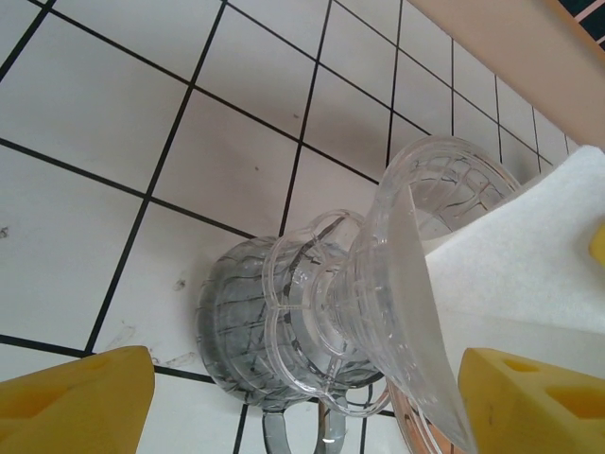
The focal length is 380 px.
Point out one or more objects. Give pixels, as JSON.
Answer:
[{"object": "dripper", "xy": [317, 321]}]

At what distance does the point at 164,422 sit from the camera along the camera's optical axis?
0.702ft

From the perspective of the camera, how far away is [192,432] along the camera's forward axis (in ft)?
0.721

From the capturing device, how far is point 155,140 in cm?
25.9

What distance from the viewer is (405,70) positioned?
0.445 meters

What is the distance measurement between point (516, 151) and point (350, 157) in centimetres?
32.8

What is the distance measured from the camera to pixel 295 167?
0.317 m

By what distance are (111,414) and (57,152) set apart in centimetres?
20.2

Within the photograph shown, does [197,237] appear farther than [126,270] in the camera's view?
Yes

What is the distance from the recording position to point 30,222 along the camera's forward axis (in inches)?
8.14

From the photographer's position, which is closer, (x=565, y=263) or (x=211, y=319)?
(x=565, y=263)

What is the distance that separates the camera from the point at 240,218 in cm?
27.6

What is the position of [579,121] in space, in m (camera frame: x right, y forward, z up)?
(0.480, 0.636, 0.185)

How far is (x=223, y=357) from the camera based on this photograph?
0.698ft

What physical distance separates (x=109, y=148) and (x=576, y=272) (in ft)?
0.847

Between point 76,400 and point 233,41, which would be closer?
point 76,400

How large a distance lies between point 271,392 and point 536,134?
599mm

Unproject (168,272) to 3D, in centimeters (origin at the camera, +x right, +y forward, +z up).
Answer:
(-8.4, 23.9, -2.8)
